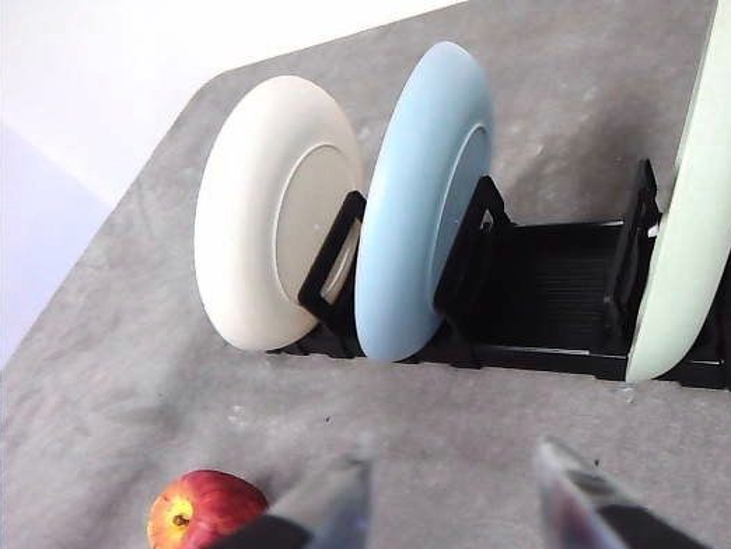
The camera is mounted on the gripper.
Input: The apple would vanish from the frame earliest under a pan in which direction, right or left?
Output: right
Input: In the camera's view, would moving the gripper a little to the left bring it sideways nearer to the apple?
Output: yes
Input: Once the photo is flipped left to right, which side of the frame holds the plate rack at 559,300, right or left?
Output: left
